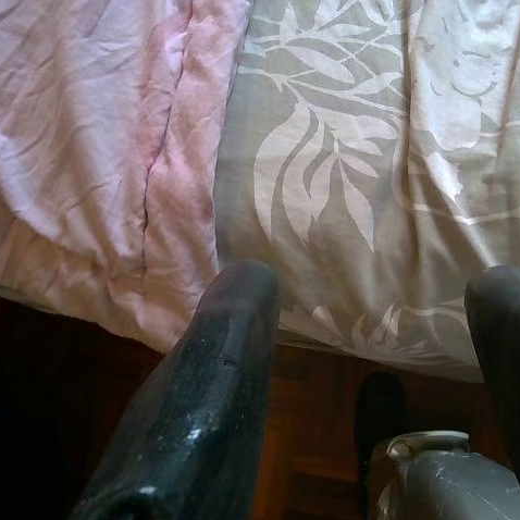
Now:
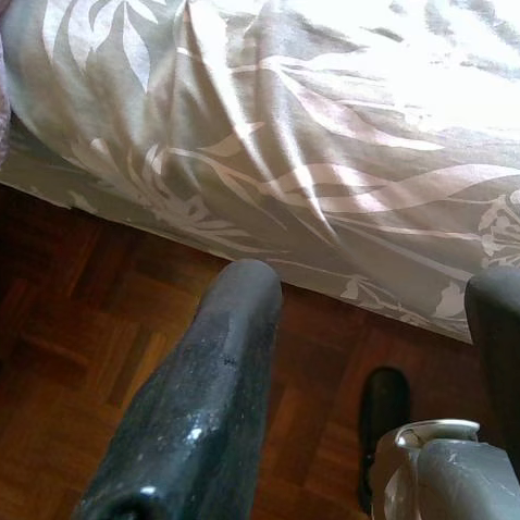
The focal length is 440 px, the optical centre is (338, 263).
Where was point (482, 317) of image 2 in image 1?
on the gripper
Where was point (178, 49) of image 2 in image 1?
[417, 206]
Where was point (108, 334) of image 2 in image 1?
hidden
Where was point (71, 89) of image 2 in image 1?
[290, 262]
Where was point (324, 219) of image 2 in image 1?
out of view
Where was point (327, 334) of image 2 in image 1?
[443, 397]
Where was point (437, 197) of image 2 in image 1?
out of view
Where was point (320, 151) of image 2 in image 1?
out of view
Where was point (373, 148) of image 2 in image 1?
out of view
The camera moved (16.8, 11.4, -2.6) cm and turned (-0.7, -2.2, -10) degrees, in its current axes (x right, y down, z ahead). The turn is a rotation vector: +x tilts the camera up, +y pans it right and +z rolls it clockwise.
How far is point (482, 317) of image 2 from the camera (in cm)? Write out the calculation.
Same point in image 1: it moves with the camera, so can't triangulate
Depth: about 9.5 cm
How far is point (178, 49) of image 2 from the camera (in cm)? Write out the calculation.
Same point in image 1: (417, 206)
Lens distortion: small
Corrected for the turn = (417, 206) rotated by (0.7, 2.2, 10) degrees = (444, 216)
Disparity in x = 444 - 178 = 266 px
Pixels from centre = 444 - 338 = 106 px
Depth = (focal length * move right - pixels from centre * move ahead) / disparity = (440 * 16.8 - 106 * (-2.6)) / 266 = (7392 - (-275.6)) / 266 = 7667.6 / 266 = 28.8 cm
